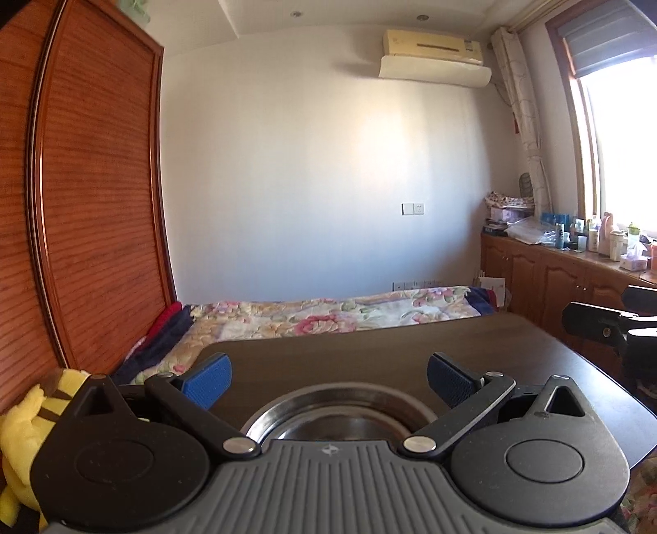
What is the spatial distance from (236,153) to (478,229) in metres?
1.943

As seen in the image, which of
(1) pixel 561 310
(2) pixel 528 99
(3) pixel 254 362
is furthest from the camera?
(2) pixel 528 99

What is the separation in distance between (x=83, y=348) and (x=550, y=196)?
104.93 inches

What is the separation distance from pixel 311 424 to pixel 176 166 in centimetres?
233.8

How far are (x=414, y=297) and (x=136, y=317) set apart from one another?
1.268 m

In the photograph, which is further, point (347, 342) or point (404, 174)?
point (404, 174)

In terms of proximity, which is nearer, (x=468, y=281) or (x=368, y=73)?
(x=368, y=73)

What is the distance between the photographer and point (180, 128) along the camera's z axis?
6.333 ft

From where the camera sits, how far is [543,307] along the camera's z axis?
151.1 centimetres

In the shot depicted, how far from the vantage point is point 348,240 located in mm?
2213

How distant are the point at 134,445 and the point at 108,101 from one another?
122.2 centimetres

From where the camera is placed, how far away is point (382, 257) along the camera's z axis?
2251 millimetres

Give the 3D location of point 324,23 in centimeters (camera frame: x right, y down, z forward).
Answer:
(-4.9, -205.8, 174.1)

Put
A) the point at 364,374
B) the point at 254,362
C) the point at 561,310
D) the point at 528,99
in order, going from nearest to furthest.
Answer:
the point at 364,374 → the point at 254,362 → the point at 561,310 → the point at 528,99

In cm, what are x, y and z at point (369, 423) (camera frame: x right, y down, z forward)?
(3.6, 12.7, 26.2)

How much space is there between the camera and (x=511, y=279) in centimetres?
185.2

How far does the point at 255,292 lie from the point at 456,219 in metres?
1.644

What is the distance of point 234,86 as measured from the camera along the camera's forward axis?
6.148ft

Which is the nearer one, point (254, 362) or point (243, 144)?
point (254, 362)

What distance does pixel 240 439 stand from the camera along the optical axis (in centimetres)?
6.3

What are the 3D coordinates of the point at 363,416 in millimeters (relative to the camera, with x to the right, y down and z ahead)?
(31, 122, 268)

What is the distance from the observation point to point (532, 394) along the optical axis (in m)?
0.081

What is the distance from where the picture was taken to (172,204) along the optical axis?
6.824 feet
